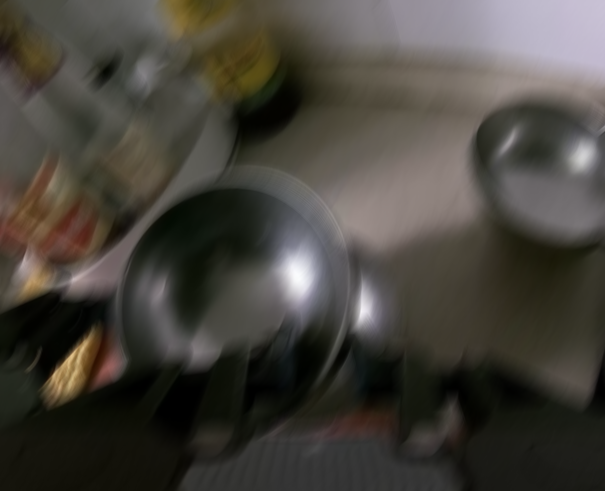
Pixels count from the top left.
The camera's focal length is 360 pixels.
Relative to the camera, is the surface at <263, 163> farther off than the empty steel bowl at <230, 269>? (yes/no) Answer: Yes.
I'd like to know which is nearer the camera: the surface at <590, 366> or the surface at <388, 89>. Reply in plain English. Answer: The surface at <590, 366> is in front.
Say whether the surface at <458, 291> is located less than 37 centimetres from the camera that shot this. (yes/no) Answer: Yes.
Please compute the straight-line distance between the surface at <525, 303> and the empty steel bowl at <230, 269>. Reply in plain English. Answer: Somewhere around 17.5 centimetres.
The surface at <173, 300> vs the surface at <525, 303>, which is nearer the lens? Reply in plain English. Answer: The closer one is the surface at <173, 300>.
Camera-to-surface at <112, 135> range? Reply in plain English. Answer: About 24.8 centimetres from the camera.
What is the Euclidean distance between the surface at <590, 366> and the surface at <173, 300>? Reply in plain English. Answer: Looks like 23.5 centimetres.
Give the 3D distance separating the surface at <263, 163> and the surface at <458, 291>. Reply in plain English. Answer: About 22.0 centimetres apart.
